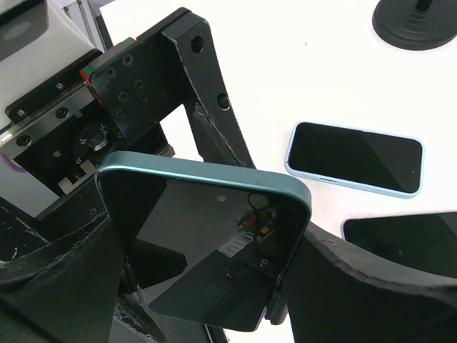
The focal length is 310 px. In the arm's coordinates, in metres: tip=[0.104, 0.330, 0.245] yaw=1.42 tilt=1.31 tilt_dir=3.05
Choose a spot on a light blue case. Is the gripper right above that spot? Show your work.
Light blue case: pixel (320, 178)
Where the gripper would land: (204, 210)
Error right in the picture ≈ 0.091 m
Error up in the picture ≈ 0.104 m
Picture right, in the arm's axes = (cos(yaw), sin(yaw)) = (cos(1.42), sin(1.42)) = (0.150, 0.989)
Picture up, in the arm's axes = (-sin(yaw), cos(yaw)) = (-0.989, 0.150)
Move = error right × picture right + error up × picture up = 0.091 × (0.150, 0.989) + 0.104 × (-0.989, 0.150) = (-0.089, 0.106) m
Goal = tip + move = (0.104, 0.330) + (-0.089, 0.106) = (0.015, 0.436) m
Length of the move = √((-0.089)² + 0.106²) = 0.138 m
Lined up (within 0.02 m)? 0.138 ≥ 0.02, so no
